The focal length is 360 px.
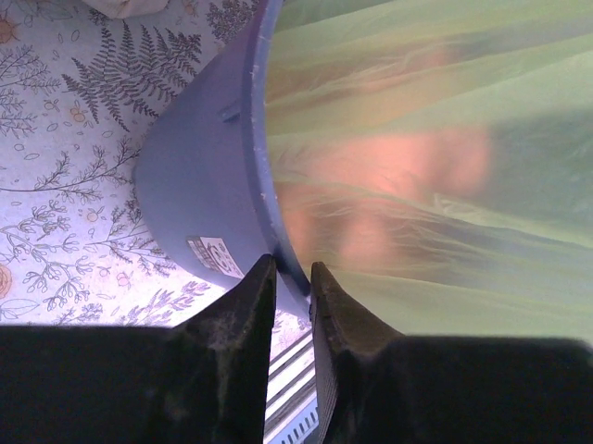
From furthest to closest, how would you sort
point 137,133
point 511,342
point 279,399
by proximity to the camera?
point 279,399 > point 137,133 > point 511,342

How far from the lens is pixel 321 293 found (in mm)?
107

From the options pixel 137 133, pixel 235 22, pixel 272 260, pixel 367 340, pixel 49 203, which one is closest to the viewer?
pixel 367 340

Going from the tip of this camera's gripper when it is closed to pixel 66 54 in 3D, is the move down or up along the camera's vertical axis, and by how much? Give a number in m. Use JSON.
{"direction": "up", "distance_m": 0.176}

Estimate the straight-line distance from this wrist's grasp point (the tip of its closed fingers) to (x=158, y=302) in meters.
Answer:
0.29

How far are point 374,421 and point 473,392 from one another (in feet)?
0.04

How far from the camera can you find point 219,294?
1.411 feet

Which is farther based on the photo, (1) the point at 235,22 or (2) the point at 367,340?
(1) the point at 235,22

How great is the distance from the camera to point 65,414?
0.099ft

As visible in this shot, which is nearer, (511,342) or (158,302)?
(511,342)

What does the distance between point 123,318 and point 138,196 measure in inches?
4.94

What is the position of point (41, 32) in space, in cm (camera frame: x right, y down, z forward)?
(-22.6, -17.3, 31.6)

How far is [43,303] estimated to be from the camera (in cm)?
32.2

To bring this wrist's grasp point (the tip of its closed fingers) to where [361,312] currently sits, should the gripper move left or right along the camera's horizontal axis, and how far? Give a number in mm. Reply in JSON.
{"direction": "right", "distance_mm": 18}

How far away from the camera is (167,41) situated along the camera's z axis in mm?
385

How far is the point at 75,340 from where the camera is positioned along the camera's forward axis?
3.4 centimetres

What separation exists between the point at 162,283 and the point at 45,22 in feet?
0.87

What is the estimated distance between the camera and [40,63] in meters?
0.32

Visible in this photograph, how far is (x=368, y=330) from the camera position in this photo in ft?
0.26

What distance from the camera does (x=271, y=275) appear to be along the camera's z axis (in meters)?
0.12

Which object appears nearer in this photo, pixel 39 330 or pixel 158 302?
pixel 39 330

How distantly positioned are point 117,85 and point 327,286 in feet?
1.15

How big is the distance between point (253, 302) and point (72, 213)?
1.030 ft

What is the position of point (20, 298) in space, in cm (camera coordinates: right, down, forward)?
(-24.1, 6.2, 31.2)

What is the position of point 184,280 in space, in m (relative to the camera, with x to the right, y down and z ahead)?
(-0.125, 0.060, 0.405)

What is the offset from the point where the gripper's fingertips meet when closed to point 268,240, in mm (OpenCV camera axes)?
(-9, -10, -5)

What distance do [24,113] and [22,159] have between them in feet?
0.13
